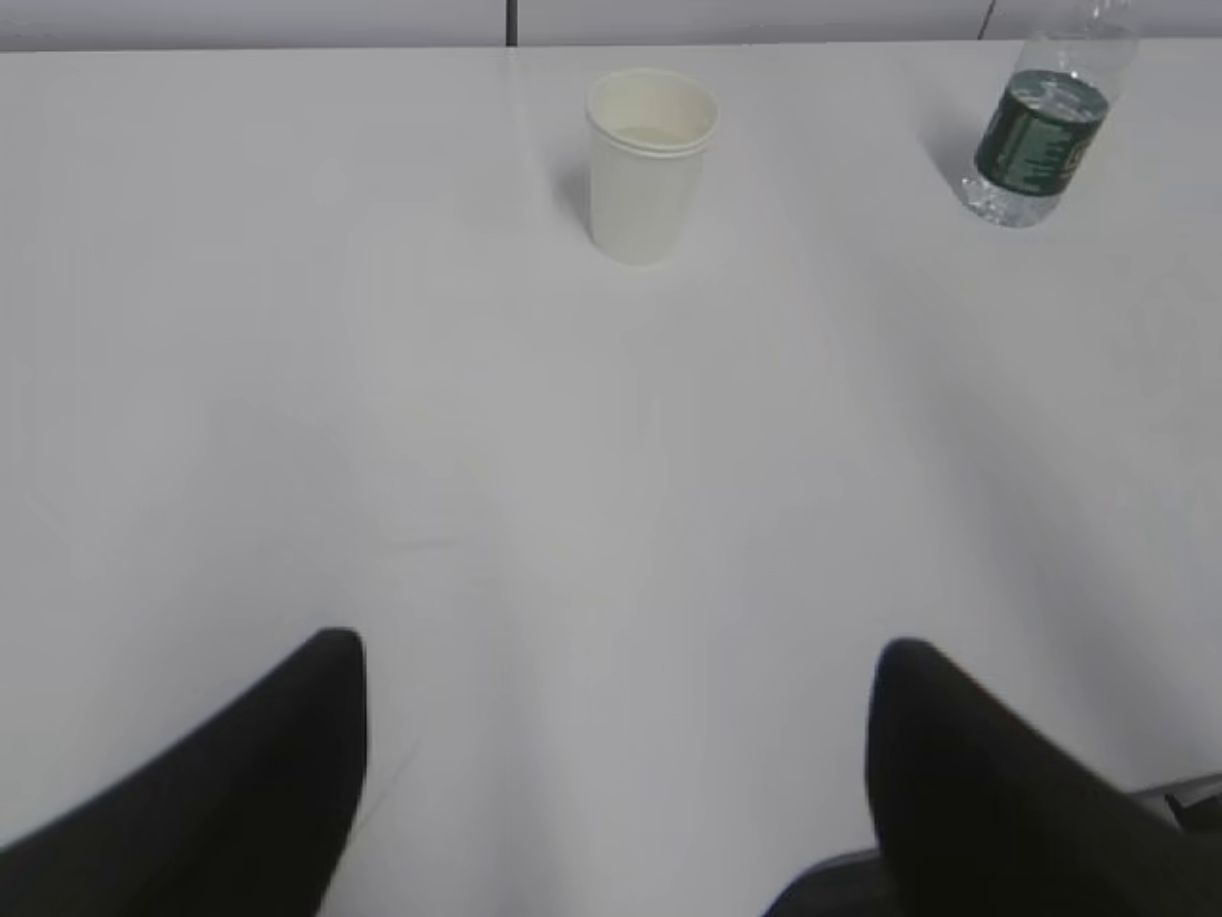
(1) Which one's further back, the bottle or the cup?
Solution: The bottle, I'd say.
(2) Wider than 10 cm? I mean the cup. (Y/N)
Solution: N.
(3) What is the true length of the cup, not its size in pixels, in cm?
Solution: It's about 10.2 cm long.
